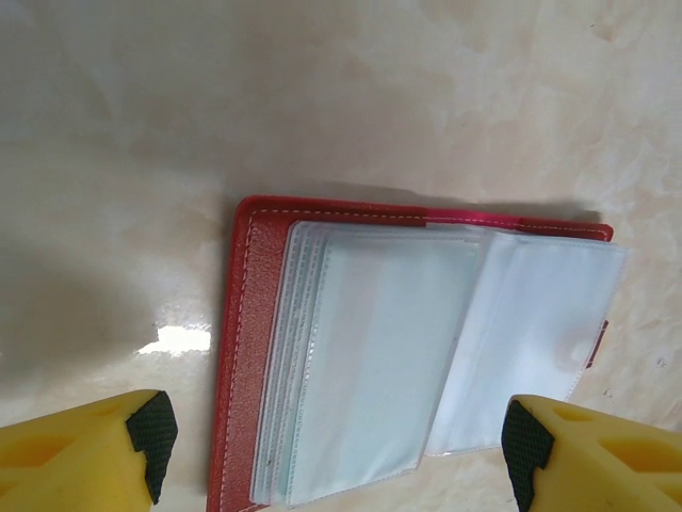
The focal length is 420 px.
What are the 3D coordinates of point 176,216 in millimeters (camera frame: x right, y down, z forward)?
(-37, -10, 99)

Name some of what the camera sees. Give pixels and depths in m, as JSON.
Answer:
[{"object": "wallet", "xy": [240, 352], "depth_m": 0.112}]

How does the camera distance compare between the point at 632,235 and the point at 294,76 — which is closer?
the point at 294,76

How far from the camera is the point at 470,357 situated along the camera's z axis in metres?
0.151

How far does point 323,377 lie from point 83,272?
68 millimetres

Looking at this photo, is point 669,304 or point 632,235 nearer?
point 632,235

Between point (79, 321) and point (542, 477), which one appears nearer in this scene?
point (542, 477)

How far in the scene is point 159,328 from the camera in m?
0.107

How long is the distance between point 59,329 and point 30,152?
0.040 metres

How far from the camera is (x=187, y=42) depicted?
0.284 feet

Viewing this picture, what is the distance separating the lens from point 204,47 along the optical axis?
8.8 cm

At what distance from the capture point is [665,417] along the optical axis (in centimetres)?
30.5

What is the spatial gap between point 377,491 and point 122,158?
0.160 m

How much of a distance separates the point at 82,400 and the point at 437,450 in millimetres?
128

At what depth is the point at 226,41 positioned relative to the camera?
0.295ft

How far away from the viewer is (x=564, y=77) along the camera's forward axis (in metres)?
0.138

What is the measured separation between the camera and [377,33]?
0.342ft

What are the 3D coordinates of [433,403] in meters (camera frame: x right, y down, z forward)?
(0.035, 0.051, 0.149)
